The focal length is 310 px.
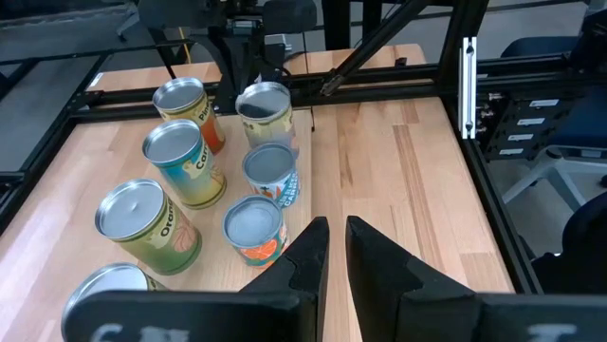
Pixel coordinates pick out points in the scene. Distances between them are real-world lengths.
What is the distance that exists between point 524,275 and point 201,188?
1.302ft

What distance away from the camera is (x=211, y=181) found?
38.5cm

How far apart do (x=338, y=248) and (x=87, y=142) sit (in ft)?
1.684

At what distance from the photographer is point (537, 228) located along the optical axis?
1.214 meters

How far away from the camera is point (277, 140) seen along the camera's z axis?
383 millimetres

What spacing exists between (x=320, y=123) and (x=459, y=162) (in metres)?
0.234

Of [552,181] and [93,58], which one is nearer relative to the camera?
[552,181]

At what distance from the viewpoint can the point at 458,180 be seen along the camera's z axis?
17.48 inches

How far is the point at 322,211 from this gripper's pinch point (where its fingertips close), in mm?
327

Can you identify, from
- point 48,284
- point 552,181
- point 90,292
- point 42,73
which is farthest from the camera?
point 42,73

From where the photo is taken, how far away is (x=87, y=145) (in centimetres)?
57.3

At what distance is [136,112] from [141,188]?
1.179 ft

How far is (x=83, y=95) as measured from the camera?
0.633 m

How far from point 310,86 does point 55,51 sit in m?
3.105

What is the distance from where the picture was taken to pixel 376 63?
612 mm

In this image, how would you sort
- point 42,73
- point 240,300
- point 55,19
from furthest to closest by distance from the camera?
point 55,19 → point 42,73 → point 240,300

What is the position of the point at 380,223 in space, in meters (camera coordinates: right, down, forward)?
(0.100, 0.066, 0.414)

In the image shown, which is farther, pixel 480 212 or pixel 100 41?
pixel 100 41

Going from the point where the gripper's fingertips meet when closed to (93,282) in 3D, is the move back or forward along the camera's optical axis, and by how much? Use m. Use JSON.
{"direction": "forward", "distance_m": 0.142}

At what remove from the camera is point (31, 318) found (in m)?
0.385

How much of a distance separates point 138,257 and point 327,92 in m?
0.391

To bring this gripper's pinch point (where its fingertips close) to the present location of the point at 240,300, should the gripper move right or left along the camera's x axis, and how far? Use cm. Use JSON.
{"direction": "left", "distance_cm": 1.8}

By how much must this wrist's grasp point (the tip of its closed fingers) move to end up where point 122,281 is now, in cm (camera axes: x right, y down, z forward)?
(-16.1, 6.9, 14.1)

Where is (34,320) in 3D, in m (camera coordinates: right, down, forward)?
(-0.341, 0.184, 0.382)

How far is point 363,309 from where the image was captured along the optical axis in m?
0.082

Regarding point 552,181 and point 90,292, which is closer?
point 90,292

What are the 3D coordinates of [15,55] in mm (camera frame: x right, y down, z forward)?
(-2510, -1024, 2630)
